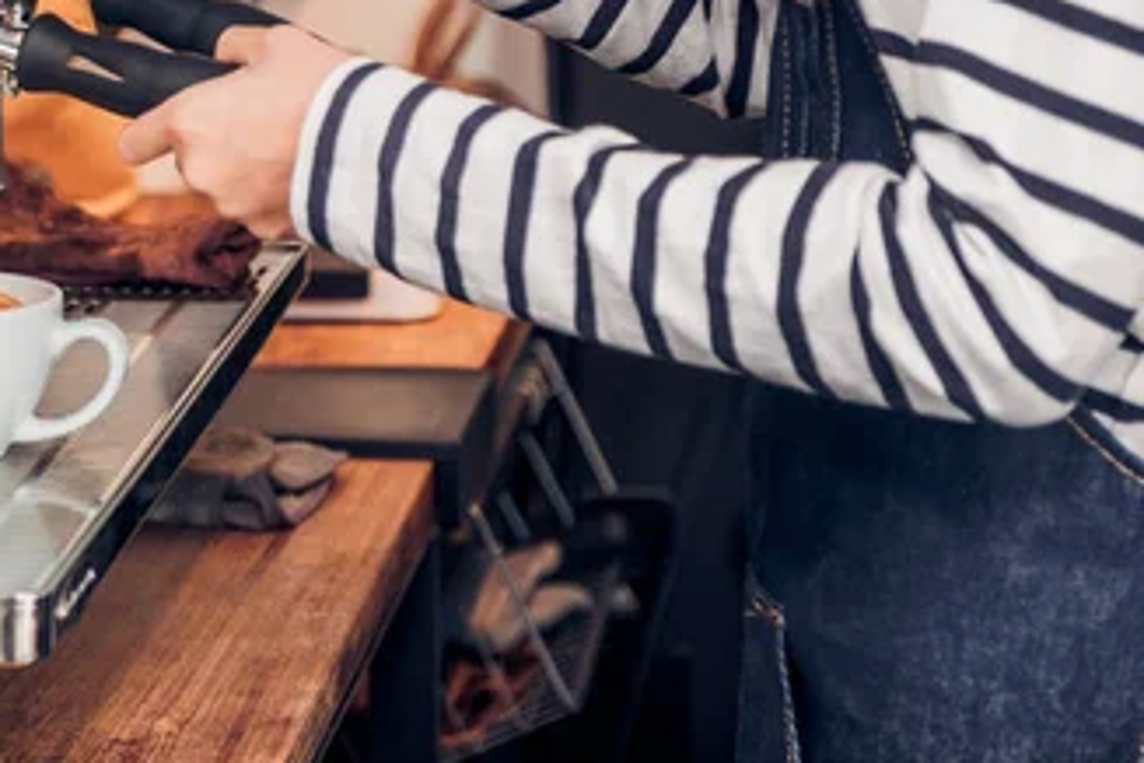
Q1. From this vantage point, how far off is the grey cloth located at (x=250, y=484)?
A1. 2.3 m

